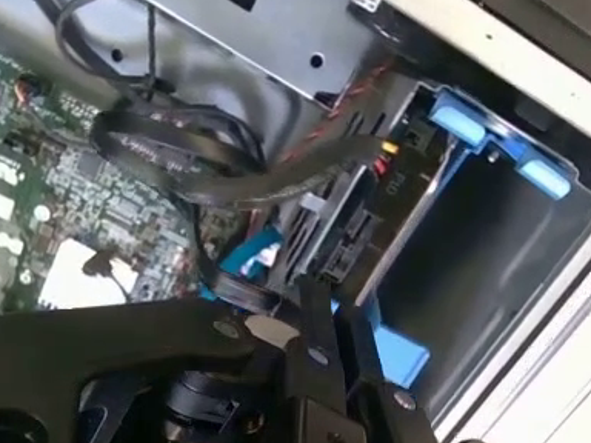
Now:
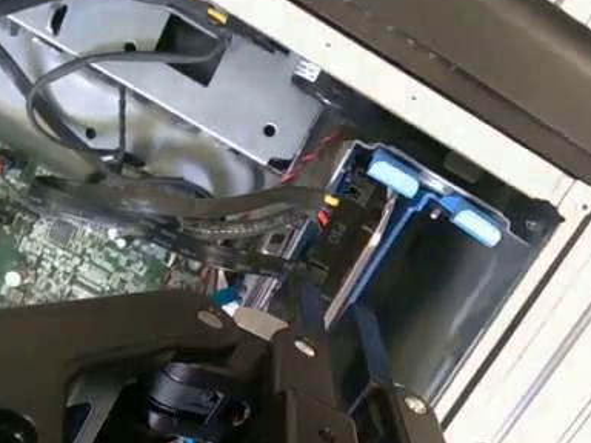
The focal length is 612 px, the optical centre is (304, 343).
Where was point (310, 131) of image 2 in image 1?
[361, 62]
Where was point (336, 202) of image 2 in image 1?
[394, 149]
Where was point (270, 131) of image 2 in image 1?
[316, 62]
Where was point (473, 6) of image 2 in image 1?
out of view
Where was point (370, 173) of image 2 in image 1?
[433, 117]
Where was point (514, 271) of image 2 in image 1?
[577, 222]
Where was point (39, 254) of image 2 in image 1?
[67, 187]
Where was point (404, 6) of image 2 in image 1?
out of view
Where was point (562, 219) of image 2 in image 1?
out of view
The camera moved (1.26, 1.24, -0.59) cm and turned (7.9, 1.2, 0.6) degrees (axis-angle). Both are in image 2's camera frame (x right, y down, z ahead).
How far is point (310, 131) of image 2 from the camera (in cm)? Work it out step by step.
Match in image 1: (361, 62)
Lens distortion: small
With the camera's turn undone = (361, 62) rotated by (-7.9, -1.2, -0.6) degrees = (343, 159)
Shift in x = 343 − 310 = 33 px
Pixels from centre = 343 − 304 = 39 px
Depth = (focal length × move right − pixels from centre × move ahead) ÷ shift = (612 × 1.26 − 39 × (-0.59)) ÷ 33 = (771.12 − (-23.01)) ÷ 33 = 794.13 ÷ 33 = 24.1 cm
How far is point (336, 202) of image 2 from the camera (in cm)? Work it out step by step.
Match in image 1: (394, 149)
Lens distortion: small
With the camera's turn undone = (394, 149) rotated by (-7.9, -1.2, -0.6) degrees = (377, 238)
Shift in x = 377 − 336 = 41 px
Pixels from centre = 377 − 304 = 73 px
Depth = (focal length × move right − pixels from centre × move ahead) ÷ shift = (612 × 1.26 − 73 × (-0.59)) ÷ 41 = (771.12 − (-43.07)) ÷ 41 = 814.19 ÷ 41 = 19.9 cm
